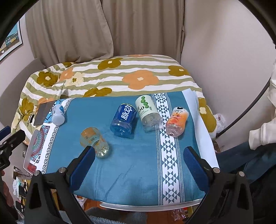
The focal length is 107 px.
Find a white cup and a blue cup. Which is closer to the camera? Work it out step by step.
White cup: at (57, 113), depth ≈ 32.7 cm
Blue cup: at (124, 119), depth ≈ 29.4 cm
Compare the depths: 29.4 < 32.7
Closer: blue cup
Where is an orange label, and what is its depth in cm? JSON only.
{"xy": [94, 141], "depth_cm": 24.1}
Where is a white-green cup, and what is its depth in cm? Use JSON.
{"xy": [147, 112], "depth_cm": 30.7}
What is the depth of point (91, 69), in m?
0.98
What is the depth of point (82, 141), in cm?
23.3
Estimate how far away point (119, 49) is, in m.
1.19
